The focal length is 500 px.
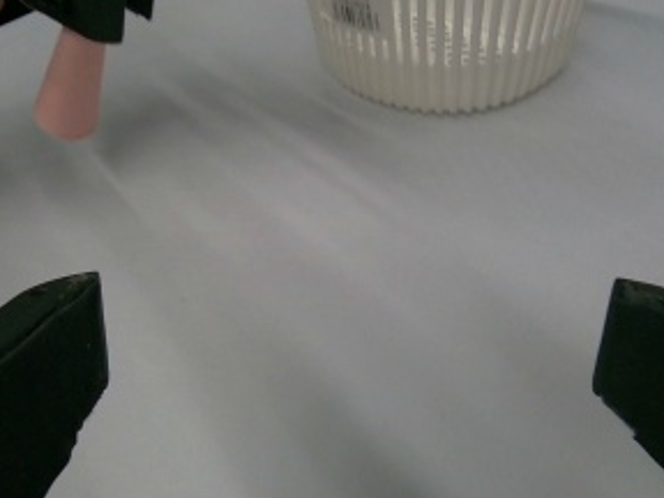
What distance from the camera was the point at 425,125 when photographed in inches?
10.56

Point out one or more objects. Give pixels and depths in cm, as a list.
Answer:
- basket [450, 33]: 23.1 cm

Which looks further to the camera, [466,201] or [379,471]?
[466,201]

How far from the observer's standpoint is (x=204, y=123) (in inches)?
11.79

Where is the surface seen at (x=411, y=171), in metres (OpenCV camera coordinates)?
(0.038, -0.038, 0.248)

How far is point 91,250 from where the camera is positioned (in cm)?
24.6

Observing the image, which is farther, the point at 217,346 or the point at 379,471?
the point at 217,346

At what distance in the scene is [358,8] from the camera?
9.43 inches

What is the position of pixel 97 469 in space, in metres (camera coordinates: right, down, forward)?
(-0.084, 0.080, 0.174)

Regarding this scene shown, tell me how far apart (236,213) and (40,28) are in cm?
33.2

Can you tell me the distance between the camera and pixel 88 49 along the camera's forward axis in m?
0.216

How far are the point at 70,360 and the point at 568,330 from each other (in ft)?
0.554

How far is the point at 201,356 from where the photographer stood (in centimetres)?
19.8

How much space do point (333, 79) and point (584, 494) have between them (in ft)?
0.808

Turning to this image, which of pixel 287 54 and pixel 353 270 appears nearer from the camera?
pixel 353 270

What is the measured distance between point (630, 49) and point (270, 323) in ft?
0.813

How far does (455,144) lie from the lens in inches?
10.07

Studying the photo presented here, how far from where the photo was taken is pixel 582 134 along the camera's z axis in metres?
0.248
